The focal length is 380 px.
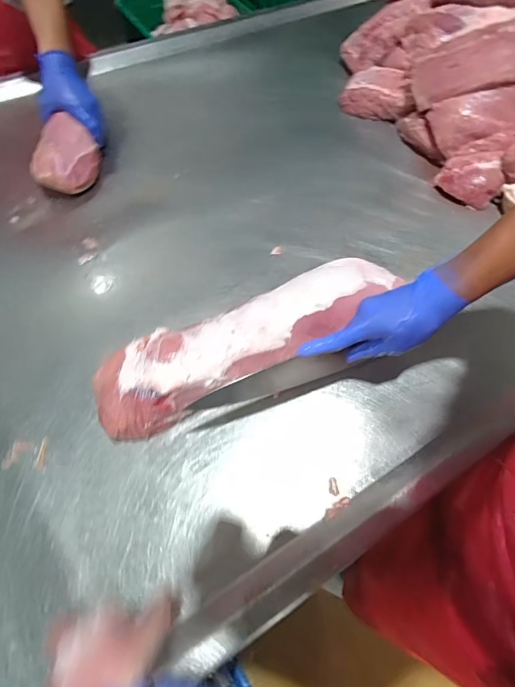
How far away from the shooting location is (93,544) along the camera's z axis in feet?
1.443

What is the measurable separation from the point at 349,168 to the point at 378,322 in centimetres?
47.2

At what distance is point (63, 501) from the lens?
1.521 feet

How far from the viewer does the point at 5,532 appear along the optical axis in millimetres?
443

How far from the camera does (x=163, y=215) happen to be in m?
0.698

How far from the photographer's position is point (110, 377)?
1.555 ft

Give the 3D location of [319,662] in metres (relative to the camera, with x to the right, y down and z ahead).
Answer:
(0.163, 0.832, 1.005)

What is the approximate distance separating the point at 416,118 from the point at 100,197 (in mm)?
644

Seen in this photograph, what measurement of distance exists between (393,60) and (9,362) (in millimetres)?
997

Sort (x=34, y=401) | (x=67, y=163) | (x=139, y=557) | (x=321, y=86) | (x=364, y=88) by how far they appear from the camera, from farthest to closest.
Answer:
(x=321, y=86) → (x=364, y=88) → (x=67, y=163) → (x=34, y=401) → (x=139, y=557)

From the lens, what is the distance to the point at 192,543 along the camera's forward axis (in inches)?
17.27

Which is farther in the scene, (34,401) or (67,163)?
(67,163)

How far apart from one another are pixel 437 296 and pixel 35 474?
0.523 m

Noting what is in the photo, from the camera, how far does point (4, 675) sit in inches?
14.99

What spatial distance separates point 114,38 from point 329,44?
1.214 m

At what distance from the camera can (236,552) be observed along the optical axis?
17.01 inches

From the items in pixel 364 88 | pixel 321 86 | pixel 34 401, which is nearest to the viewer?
pixel 34 401

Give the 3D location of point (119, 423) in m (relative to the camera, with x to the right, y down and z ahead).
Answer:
(-0.166, 0.097, 0.464)

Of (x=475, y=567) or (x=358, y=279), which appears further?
(x=358, y=279)

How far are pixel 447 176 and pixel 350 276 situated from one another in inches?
14.09

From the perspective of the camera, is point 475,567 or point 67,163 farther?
point 67,163

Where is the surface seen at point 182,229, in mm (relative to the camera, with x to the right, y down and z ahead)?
(-132, -202, 681)

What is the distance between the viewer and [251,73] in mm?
923
